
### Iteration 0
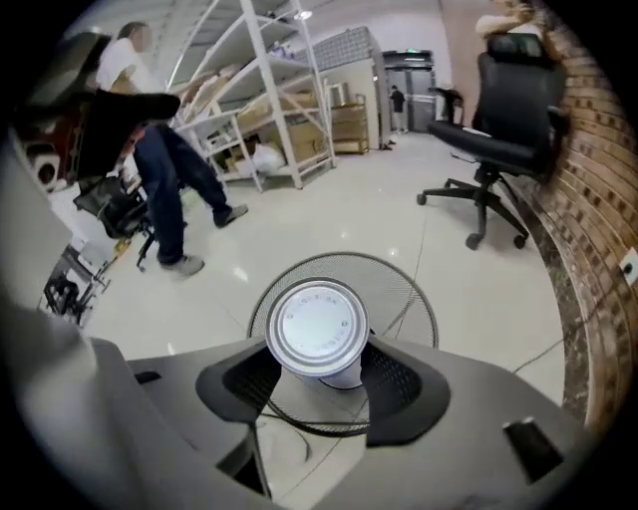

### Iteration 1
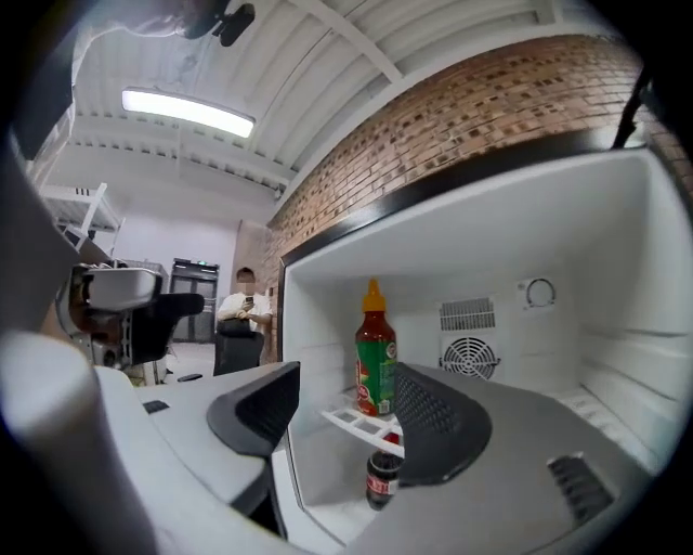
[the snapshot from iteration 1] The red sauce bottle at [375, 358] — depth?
18.5cm
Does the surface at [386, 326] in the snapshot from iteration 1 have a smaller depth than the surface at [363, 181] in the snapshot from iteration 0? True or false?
true
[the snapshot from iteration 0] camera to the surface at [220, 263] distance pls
71.6cm
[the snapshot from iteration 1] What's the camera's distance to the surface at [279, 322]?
21.8cm
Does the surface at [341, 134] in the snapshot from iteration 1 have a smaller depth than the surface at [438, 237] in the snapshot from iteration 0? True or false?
false
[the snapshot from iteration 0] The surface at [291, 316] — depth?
8.8cm
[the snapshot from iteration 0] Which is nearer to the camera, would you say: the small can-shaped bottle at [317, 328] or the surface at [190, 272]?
the small can-shaped bottle at [317, 328]
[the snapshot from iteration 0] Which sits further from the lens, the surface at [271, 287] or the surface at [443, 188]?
the surface at [443, 188]
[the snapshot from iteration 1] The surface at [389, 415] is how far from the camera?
16.9cm
